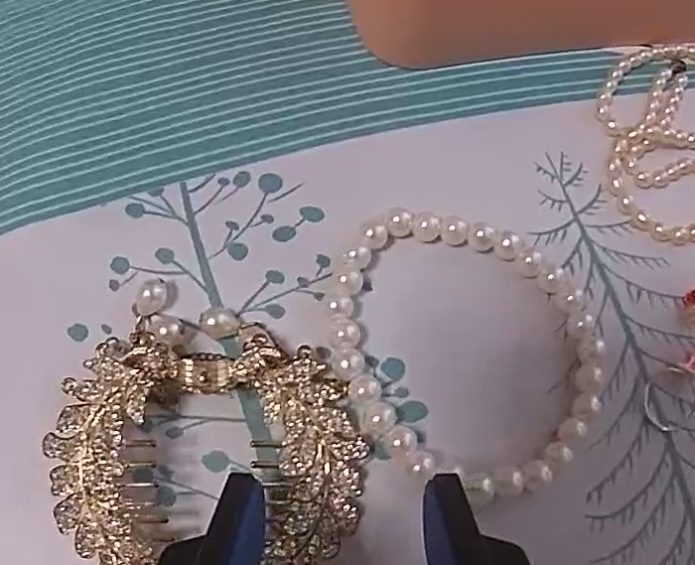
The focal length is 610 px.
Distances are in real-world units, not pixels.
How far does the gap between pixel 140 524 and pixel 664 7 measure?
221 mm

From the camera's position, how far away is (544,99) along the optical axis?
0.591 ft

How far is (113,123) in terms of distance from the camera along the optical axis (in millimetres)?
172

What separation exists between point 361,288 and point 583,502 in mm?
77

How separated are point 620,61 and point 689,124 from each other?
0.105 feet

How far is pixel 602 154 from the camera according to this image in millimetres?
174

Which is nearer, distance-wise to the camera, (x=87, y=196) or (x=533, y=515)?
(x=533, y=515)

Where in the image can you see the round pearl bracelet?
(463,354)

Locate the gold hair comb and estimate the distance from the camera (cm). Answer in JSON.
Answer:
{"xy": [124, 435], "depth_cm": 13.2}

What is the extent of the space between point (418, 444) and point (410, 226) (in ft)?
0.183

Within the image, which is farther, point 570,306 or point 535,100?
point 535,100

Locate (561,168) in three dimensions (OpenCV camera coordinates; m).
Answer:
(0.063, -0.034, 0.171)

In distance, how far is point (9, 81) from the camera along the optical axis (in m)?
0.180

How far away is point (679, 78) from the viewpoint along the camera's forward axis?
0.186m

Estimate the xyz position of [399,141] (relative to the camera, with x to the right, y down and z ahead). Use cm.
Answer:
(1.5, -4.0, 17.1)

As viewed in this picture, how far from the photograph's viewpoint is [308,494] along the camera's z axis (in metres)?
0.134

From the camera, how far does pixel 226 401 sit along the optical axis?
0.468 ft

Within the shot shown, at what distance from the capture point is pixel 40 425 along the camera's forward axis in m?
0.138

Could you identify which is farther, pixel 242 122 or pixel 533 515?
pixel 242 122
